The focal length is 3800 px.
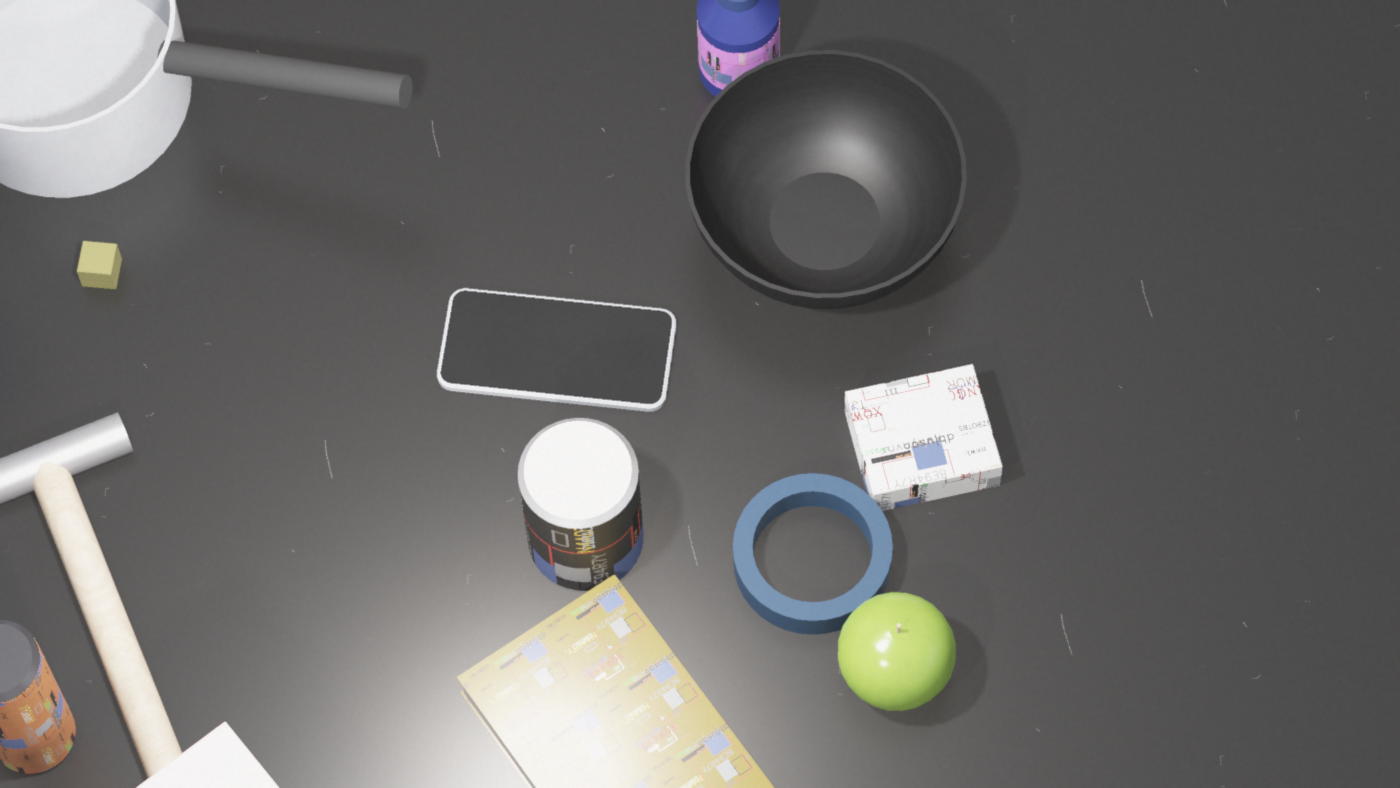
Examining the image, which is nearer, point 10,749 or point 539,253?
point 10,749

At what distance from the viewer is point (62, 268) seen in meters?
2.517

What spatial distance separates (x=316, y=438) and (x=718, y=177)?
315 millimetres

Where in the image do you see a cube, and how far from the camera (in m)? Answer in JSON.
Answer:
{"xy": [99, 265], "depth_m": 2.492}

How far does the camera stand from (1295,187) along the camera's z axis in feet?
8.285

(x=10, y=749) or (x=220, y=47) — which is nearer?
(x=10, y=749)

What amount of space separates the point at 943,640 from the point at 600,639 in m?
0.215

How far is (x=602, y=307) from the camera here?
8.163 ft

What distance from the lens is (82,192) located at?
253.6 cm

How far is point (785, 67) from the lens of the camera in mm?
2499

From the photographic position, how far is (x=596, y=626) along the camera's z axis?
7.785ft

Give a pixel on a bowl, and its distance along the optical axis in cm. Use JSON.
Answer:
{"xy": [825, 178], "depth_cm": 253.0}

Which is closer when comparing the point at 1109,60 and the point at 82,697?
the point at 82,697

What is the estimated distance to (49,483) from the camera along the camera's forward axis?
2.423 m

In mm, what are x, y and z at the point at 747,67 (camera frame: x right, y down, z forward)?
(31, -216, 2518)

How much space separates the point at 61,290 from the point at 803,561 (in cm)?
52.6

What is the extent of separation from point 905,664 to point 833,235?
0.333 meters

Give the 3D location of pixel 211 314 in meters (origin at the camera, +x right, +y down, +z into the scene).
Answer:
(-0.322, -0.052, 2.500)

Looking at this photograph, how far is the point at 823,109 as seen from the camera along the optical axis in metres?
2.526
